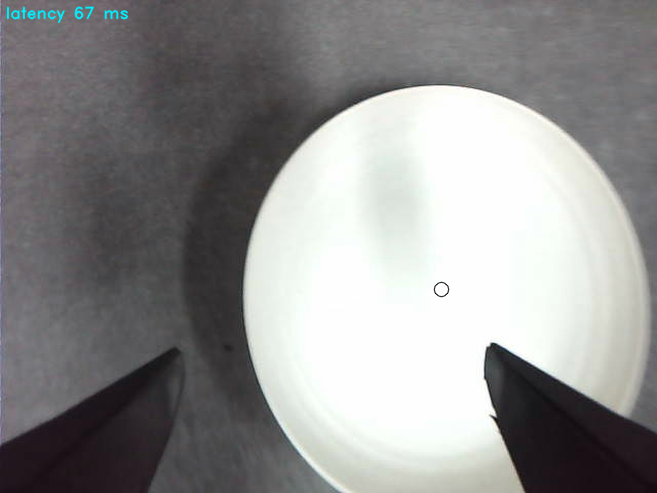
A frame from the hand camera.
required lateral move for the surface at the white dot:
Right.
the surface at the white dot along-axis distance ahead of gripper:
4.6 inches.
